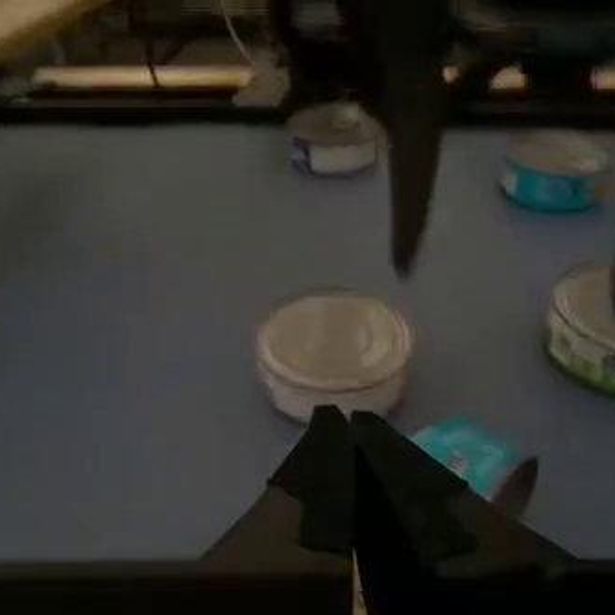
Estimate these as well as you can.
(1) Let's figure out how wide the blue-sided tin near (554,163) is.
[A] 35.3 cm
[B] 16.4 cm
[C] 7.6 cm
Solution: [C]
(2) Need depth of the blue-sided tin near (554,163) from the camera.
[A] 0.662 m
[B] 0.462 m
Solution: [B]
